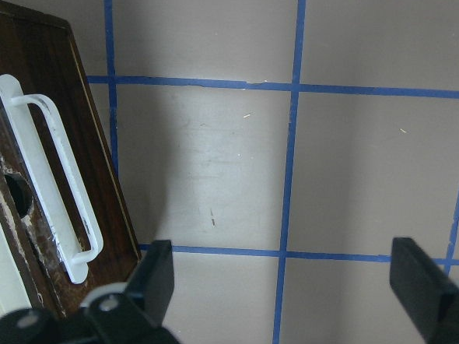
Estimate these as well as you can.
Would a 20 centimeters advance of the TCP along its approach vector fall short of the handle at [71, 167]? (Y/N)
N.
If I wanted my jaws lined up with the handle at [71, 167], how far would I slide sideways?
18.1 centimeters to the left.
